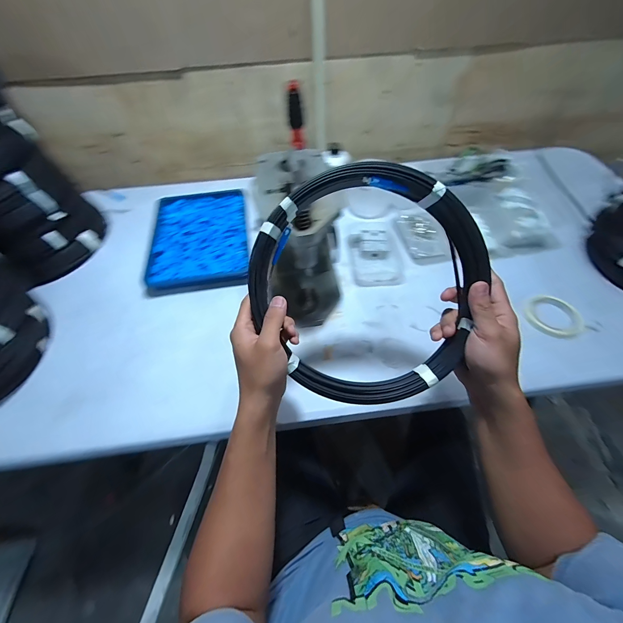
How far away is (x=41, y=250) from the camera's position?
60.8 cm

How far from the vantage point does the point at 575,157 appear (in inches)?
34.49

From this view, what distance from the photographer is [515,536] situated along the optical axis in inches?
13.19

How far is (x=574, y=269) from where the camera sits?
631mm

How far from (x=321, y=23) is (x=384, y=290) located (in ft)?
2.053

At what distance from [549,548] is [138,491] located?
1.212m

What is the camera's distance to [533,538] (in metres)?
0.323

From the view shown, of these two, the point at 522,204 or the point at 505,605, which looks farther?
the point at 522,204

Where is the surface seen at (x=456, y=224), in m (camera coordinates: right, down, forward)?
(0.167, -0.100, 0.324)

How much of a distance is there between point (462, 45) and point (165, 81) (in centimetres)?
99.7

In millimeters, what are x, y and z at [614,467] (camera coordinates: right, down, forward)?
(1080, 555, 1008)

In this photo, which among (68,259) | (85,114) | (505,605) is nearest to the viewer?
(505,605)

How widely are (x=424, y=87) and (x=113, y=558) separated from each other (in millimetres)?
1803

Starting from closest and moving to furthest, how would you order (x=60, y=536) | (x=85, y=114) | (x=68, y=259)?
1. (x=68, y=259)
2. (x=85, y=114)
3. (x=60, y=536)

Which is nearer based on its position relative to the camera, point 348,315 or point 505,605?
point 505,605

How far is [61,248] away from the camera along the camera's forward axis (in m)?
0.637

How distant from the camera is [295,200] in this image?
31.5cm

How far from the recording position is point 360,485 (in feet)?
3.339

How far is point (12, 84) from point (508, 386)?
1.192 m

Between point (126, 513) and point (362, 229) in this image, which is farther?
point (126, 513)

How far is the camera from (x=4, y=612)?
0.853 meters

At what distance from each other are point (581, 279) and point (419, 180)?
554 millimetres

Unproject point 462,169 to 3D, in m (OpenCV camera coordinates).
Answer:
(0.411, -0.387, 0.769)
